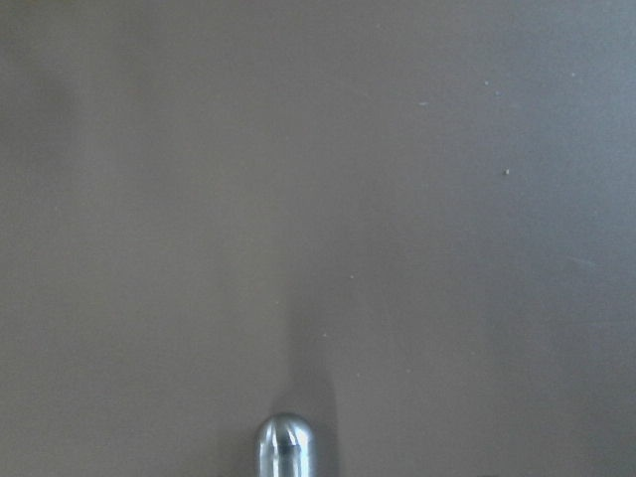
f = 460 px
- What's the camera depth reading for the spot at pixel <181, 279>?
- 19.1 cm
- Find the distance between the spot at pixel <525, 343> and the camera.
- 19.6 cm
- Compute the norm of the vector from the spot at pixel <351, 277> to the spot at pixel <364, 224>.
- 2.4 cm
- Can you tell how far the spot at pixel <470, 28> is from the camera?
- 21.3 cm
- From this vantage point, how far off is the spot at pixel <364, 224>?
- 19.9 cm
